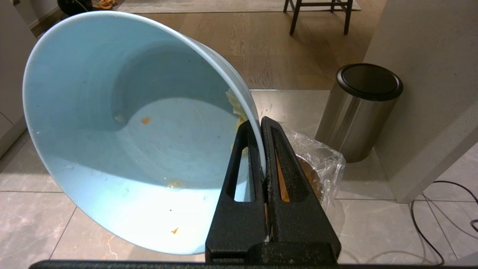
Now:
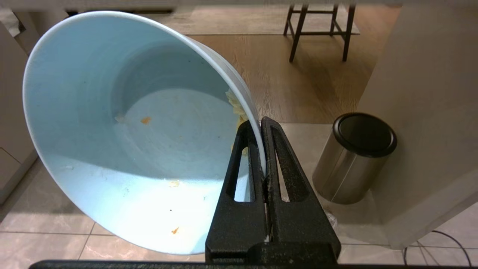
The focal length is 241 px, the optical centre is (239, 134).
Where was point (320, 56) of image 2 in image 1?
[321, 30]
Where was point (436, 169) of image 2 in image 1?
[447, 104]
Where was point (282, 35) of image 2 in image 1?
[282, 12]
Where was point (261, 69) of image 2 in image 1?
[261, 42]
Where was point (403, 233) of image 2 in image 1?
[411, 183]
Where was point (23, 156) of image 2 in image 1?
[15, 118]
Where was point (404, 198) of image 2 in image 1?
[411, 146]
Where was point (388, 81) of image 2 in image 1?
[393, 30]
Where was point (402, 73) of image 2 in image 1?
[408, 16]
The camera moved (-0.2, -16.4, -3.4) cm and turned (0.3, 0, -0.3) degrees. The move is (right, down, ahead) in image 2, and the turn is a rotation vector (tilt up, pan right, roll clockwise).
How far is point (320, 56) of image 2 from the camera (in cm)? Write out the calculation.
Same point in image 1: (321, 30)
Lens distortion: small
Without the rotation = (321, 30) rotated by (-0.3, 0, 0.3) degrees = (321, 32)
Shift in y = 32 - 56 = -24 px
Pixels from centre = 32 - 134 = -102 px
Depth = (focal length · move down - pixels from centre · move ahead) / shift = (241 · (-16.4) - (-102) · (-3.4)) / (-24) = (-3952.4 - 346.8) / (-24) = -4299.2 / (-24) = 179.1 cm
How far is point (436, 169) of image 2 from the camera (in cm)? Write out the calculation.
Same point in image 1: (447, 104)
Lens distortion: small
Without the rotation = (447, 104) rotated by (-0.3, 0, 0.3) degrees = (447, 106)
Shift in y = 106 - 169 = -63 px
Pixels from centre = 106 - 134 = -28 px
Depth = (focal length · move down - pixels from centre · move ahead) / shift = (241 · (-16.4) - (-28) · (-3.4)) / (-63) = (-3952.4 - 95.2) / (-63) = -4047.6 / (-63) = 64.2 cm
